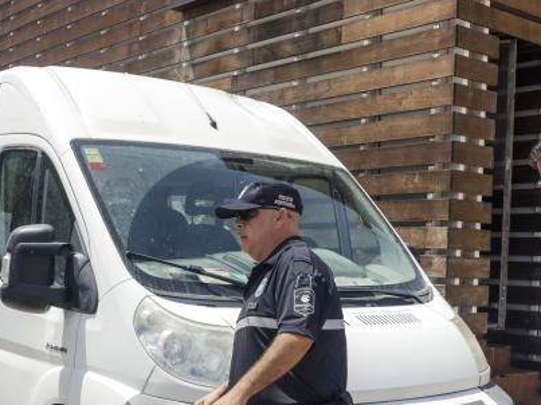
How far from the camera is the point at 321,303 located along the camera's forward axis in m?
3.11

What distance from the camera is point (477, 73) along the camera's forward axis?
294 inches

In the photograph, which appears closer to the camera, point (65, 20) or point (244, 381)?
point (244, 381)

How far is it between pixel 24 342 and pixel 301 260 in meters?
1.89

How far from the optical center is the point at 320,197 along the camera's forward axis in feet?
16.2

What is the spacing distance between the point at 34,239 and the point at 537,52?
5852mm

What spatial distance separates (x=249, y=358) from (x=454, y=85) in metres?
4.62

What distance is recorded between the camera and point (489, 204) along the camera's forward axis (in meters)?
7.52

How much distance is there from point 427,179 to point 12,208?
362 cm

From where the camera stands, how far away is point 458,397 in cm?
406

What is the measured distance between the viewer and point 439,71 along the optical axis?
289 inches

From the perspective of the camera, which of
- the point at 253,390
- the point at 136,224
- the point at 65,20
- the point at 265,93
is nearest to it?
the point at 253,390

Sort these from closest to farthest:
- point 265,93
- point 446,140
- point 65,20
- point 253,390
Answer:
point 253,390 < point 446,140 < point 265,93 < point 65,20

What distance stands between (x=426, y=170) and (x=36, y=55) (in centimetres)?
702

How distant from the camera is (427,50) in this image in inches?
294

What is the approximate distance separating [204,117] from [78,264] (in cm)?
124

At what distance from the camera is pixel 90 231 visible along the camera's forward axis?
13.6 ft

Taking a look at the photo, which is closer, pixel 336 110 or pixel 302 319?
pixel 302 319

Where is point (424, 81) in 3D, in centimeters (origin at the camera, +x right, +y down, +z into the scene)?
(118, -92, 745)

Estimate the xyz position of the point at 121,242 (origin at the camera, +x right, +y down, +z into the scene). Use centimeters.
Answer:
(-65, 17, 409)

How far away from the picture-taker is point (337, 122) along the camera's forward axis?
8.20 meters

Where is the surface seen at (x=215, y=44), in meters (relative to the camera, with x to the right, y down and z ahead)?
(-0.55, -1.56, 9.61)

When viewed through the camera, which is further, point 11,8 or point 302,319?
point 11,8
